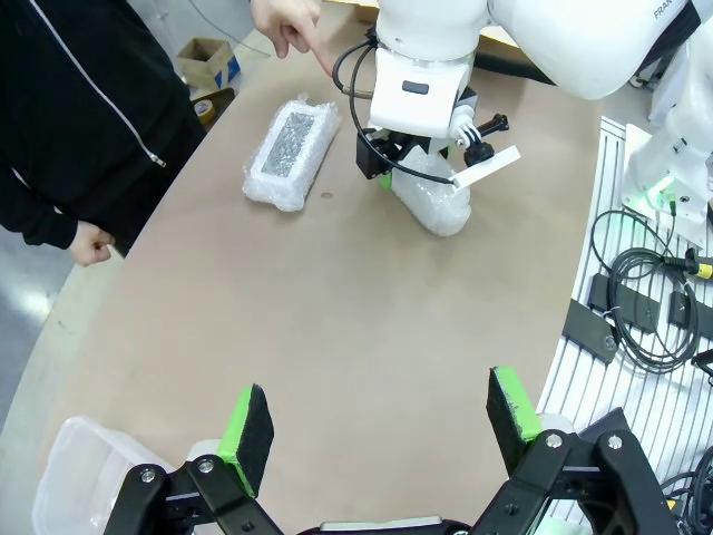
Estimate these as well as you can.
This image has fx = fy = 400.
### Going by depth from the camera, is the surface at (485, 98) the nearer one relative to the surface at (97, 378)? Format: JSON
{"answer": false}

### Tell me the distance between the camera and the surface at (452, 272). (in inches) Format: JSON
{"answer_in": 19.6}

### Roughly how much farther back than the surface at (217, 418) is the surface at (126, 270) (inches)? Format: JSON
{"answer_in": 3.1}

### If I drew a straight line from the surface at (488, 230) to the surface at (244, 311), how long would it be (inches)? Format: JSON
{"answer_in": 13.2}

### Estimate the camera's range to the surface at (488, 230). (in inches) Format: JSON
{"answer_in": 20.2}

### the depth at the surface at (244, 311) (inches)? Format: JSON
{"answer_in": 19.6}

### Checking: how far is the surface at (485, 98) from the surface at (97, 378) (inches)? Format: JSON
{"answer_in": 28.7}

